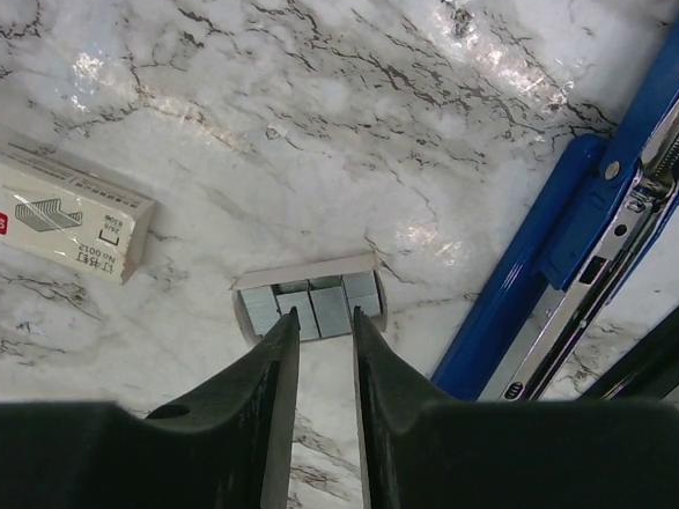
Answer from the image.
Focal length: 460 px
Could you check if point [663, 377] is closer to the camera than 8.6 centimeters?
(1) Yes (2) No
2
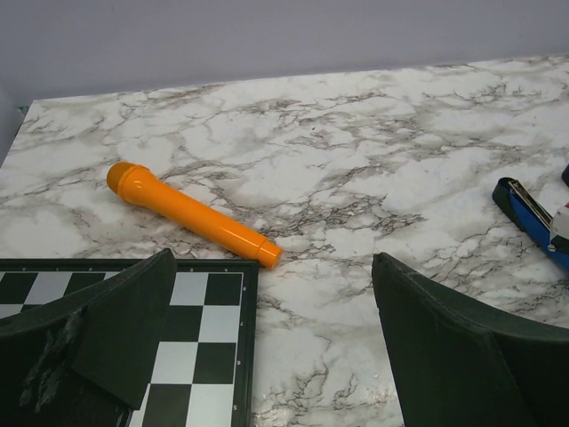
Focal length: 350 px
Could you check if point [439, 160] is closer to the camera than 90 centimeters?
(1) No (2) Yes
2
